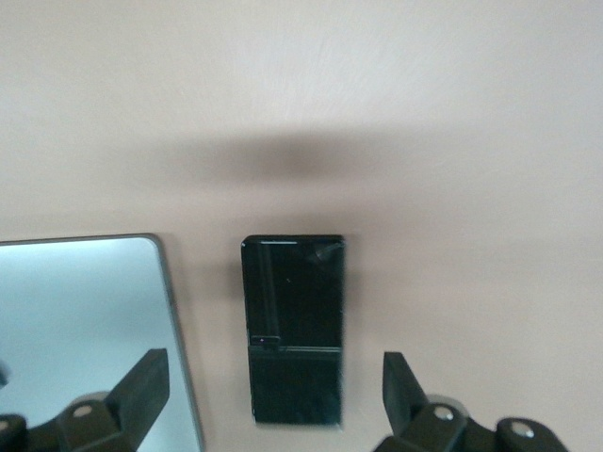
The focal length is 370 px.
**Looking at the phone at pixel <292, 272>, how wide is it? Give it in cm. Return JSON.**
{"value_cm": 7.1}

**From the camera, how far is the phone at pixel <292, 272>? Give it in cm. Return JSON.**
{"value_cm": 25.7}

